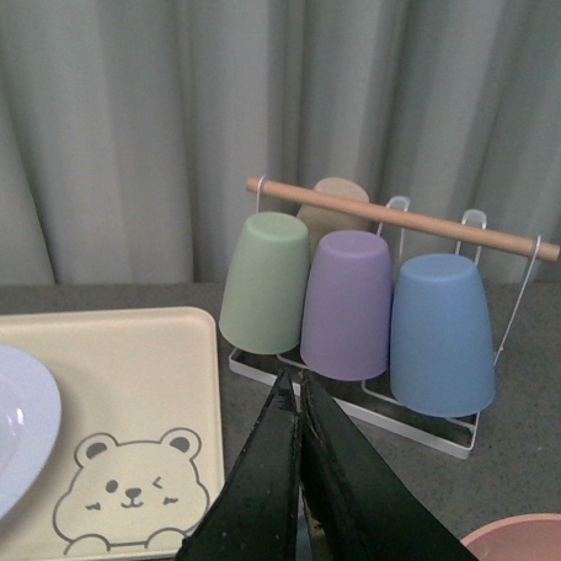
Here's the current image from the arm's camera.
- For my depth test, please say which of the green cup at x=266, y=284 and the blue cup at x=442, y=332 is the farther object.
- the green cup
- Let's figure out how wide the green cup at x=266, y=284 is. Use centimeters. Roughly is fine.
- approximately 7 centimeters
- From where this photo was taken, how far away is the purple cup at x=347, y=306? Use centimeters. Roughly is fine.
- approximately 37 centimeters
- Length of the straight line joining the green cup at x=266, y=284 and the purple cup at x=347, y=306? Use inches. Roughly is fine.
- approximately 3 inches
